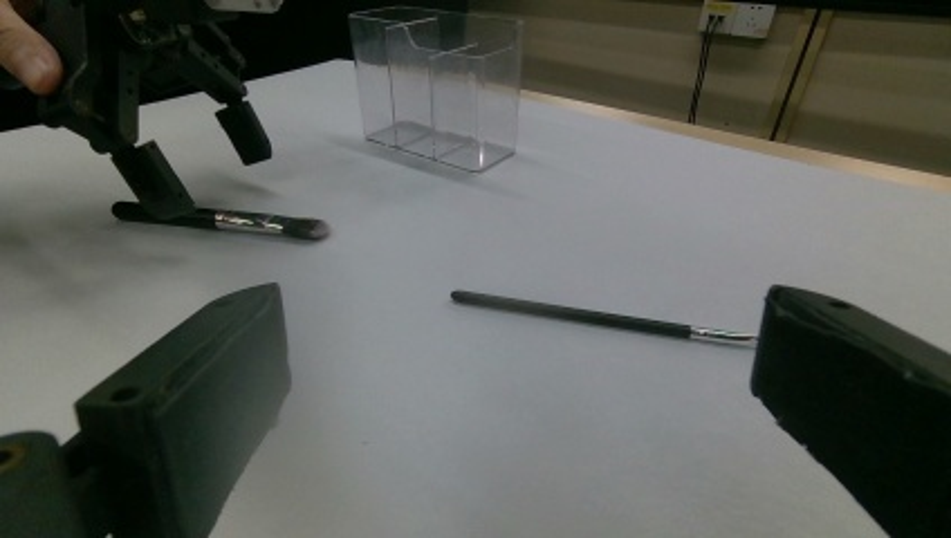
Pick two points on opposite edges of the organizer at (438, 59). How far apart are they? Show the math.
Real span ≈ 12.9 cm
Edge pixels: (360, 85), (517, 93)
Span in the image = √((517 − 360)² + (93 − 85)²) = 157 px
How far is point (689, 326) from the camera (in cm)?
22.7
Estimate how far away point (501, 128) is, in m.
0.373
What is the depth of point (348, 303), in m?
0.247
